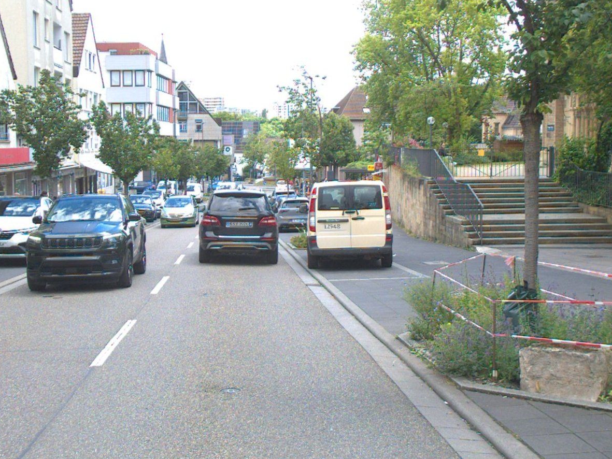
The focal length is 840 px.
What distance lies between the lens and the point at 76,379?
7.13 meters

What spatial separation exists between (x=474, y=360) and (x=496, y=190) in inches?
812

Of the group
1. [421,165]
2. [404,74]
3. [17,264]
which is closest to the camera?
[17,264]

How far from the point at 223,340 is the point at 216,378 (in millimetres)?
1948

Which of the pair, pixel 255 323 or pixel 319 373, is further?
pixel 255 323

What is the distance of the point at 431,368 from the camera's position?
7.88 m

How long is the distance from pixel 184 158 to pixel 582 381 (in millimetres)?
64597

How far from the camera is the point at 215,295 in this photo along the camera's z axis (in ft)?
44.4

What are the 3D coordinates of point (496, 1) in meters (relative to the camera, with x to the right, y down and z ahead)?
(1.80, -2.06, 8.03)

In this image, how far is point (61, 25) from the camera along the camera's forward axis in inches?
1952

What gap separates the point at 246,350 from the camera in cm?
871

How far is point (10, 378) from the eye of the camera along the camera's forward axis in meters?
7.20

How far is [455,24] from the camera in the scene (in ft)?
157

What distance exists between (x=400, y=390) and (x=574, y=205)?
2070 centimetres

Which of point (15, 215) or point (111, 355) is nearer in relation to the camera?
point (111, 355)

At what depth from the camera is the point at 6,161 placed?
3482 centimetres

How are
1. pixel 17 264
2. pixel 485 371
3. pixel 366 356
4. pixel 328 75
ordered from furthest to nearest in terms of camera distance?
pixel 328 75 → pixel 17 264 → pixel 366 356 → pixel 485 371

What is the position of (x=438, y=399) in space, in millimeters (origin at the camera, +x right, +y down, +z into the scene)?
(1058, 1293, 6827)

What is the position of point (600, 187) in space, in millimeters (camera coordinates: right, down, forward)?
(8829, -1223, 25758)

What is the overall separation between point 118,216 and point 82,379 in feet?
31.9

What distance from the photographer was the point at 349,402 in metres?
6.54

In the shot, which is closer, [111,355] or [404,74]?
[111,355]

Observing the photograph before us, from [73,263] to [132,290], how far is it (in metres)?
1.16
